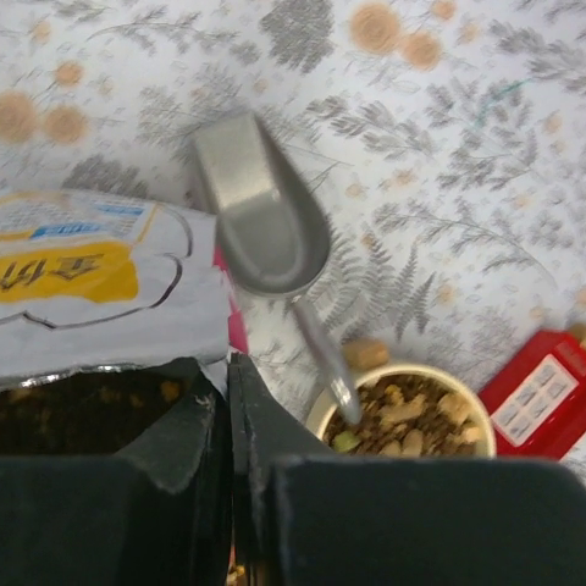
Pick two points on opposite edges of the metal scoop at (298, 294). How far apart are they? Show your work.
Physical size: about 23.2 cm
Endpoints: (224, 121), (353, 423)
Size in pixels = sqrt((353 - 224)^2 + (423 - 121)^2) = 328 px
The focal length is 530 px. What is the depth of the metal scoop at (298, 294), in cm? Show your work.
Depth = focal length * physical size / size in pixels = 530 * 23.2 / 328 = 37.5 cm
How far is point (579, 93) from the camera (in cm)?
42.3
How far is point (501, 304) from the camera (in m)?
0.420
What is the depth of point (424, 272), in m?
0.415
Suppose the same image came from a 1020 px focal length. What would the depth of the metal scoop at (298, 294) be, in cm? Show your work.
Depth = focal length * physical size / size in pixels = 1020 * 23.2 / 328 = 72.1 cm
